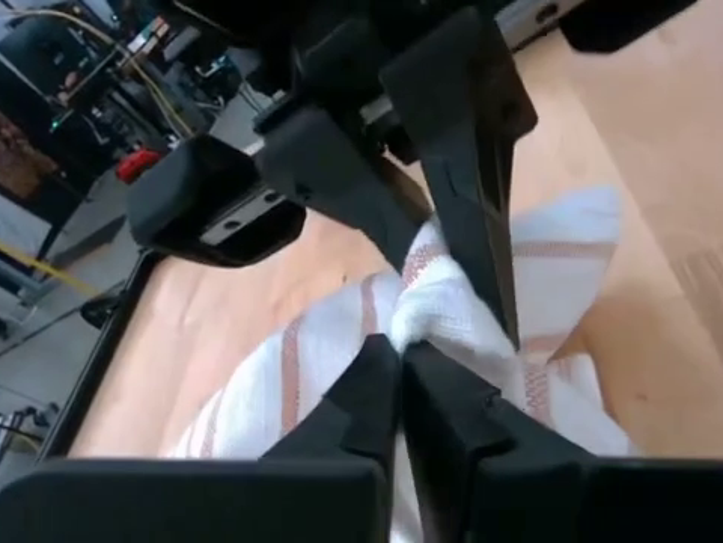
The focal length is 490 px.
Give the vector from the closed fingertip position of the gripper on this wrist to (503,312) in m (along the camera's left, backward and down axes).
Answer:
(-0.027, -0.016, -0.009)

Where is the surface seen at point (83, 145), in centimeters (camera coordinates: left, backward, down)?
(288.8, -502.4, -130.6)

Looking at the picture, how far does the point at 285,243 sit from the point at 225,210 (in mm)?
37

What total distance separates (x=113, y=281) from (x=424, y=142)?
159.70 inches

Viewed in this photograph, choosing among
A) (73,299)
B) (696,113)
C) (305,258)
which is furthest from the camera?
(73,299)

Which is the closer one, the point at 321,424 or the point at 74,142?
the point at 321,424

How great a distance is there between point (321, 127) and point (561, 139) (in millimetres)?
246

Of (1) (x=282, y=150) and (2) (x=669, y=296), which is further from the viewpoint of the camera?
(2) (x=669, y=296)

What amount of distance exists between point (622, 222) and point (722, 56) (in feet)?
0.424

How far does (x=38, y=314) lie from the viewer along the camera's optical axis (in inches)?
170.82

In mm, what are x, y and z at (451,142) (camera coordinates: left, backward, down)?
(-23, -128, -34)

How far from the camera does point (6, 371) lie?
12.658 feet

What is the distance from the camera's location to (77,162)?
5077mm

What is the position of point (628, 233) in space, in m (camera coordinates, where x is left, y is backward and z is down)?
(-0.139, -0.253, -0.020)

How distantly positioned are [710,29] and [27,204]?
5.865 metres

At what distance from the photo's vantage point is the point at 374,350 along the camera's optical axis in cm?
9.4

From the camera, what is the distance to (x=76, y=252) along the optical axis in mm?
4895

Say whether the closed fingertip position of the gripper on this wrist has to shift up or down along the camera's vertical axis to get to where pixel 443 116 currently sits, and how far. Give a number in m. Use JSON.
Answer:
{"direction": "up", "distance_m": 0.060}

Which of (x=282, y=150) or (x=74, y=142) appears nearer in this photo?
(x=282, y=150)

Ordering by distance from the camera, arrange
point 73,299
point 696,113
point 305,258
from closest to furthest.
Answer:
point 696,113, point 305,258, point 73,299

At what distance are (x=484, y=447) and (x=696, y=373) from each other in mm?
182

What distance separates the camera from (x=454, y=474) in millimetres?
67

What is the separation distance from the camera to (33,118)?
482.9 cm

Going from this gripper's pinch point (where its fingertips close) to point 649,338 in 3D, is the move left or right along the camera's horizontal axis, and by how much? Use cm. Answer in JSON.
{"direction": "right", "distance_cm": 11.8}

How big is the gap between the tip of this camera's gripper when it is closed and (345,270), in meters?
0.278

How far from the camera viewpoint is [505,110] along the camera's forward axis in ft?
0.460

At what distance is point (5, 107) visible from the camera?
4.700m
